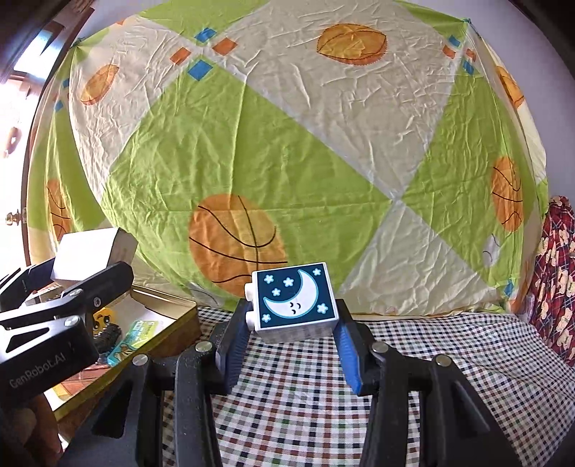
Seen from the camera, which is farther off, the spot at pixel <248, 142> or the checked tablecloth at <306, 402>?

spot at pixel <248, 142>

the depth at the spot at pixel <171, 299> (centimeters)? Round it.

32

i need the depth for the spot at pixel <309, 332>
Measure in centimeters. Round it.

10

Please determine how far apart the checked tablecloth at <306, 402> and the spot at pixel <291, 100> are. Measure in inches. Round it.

15

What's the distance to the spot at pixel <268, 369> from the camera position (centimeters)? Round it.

24

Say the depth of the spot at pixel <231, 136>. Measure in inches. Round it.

11

